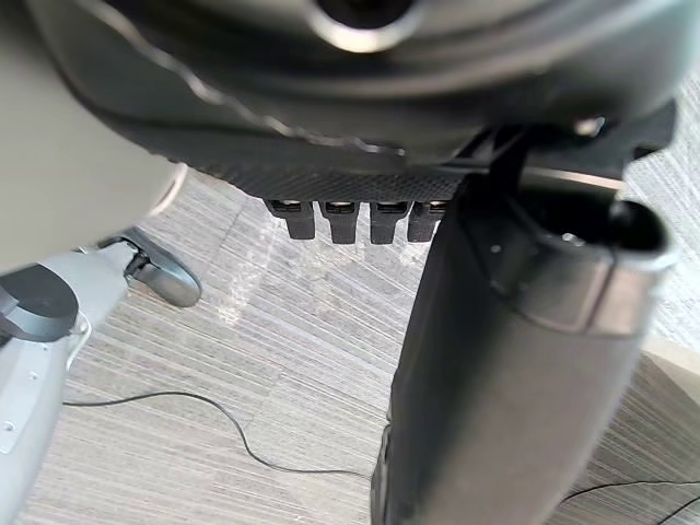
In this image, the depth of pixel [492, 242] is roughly 4.5 cm.
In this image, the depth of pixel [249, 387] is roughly 69.9 cm.
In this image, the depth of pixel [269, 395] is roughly 71.7 cm.
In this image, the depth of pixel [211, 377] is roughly 67.0 cm.
